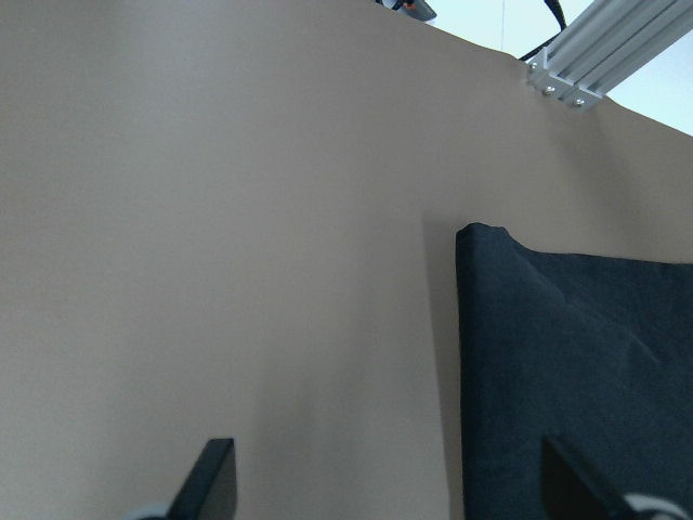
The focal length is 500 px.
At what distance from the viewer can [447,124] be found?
0.409 metres

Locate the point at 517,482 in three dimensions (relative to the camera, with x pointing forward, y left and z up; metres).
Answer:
(0.305, -0.103, -0.133)

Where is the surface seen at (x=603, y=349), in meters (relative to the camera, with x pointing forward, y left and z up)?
(0.376, -0.192, -0.065)

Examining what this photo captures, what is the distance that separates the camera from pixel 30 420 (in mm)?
237

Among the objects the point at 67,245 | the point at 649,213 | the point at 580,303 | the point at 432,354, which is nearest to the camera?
the point at 67,245

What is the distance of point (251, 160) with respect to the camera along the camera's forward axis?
337 millimetres

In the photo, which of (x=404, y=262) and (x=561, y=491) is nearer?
(x=561, y=491)

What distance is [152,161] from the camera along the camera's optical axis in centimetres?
31.3

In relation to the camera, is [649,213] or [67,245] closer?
[67,245]

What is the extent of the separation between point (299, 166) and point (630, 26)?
279mm

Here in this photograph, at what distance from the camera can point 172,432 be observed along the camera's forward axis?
10.08 inches

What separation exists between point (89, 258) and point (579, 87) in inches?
16.28

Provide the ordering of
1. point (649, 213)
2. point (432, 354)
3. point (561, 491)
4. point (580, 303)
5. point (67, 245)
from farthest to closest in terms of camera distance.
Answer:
point (649, 213)
point (580, 303)
point (432, 354)
point (67, 245)
point (561, 491)

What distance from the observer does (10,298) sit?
0.255 meters

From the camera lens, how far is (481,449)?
0.306 metres

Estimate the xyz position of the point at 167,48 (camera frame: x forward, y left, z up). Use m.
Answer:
(0.345, 0.123, 0.147)

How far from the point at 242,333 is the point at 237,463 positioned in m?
0.069

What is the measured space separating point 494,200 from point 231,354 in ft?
0.784

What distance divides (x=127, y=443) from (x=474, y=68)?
0.387 meters

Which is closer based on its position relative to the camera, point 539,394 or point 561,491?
point 561,491

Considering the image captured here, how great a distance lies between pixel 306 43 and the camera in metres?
0.387

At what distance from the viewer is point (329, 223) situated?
0.339 metres

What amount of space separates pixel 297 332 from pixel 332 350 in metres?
0.024
